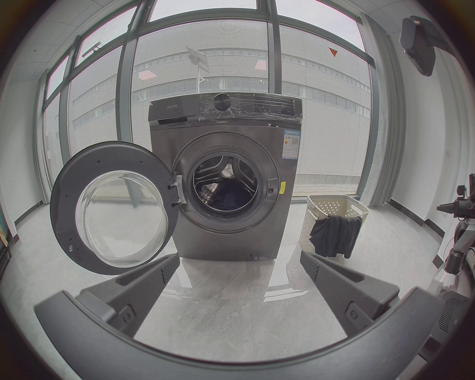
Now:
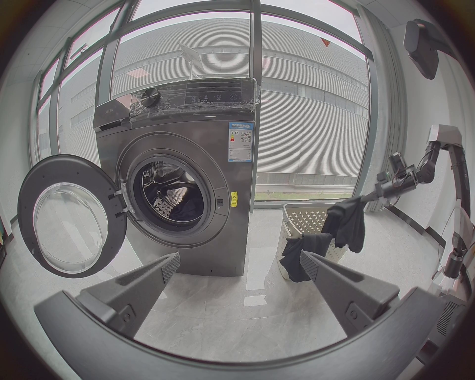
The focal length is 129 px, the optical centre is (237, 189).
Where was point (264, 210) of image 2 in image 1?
hidden
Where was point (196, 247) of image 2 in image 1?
[242, 232]
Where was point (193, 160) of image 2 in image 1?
[253, 157]
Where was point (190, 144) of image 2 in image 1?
[253, 144]
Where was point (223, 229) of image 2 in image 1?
[270, 213]
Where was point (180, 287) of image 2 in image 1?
[221, 273]
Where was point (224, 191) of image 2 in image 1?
[275, 182]
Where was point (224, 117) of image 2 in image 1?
[281, 125]
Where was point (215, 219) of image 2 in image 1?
[264, 205]
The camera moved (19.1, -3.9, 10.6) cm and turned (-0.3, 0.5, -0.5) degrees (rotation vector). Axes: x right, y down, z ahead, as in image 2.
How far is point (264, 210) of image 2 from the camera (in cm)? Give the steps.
Same point in image 1: hidden, so can't triangulate
Depth ≈ 124.8 cm
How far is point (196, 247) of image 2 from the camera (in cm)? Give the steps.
Same point in image 1: (242, 232)
Lens distortion: too large to triangulate
Depth ≈ 49.9 cm
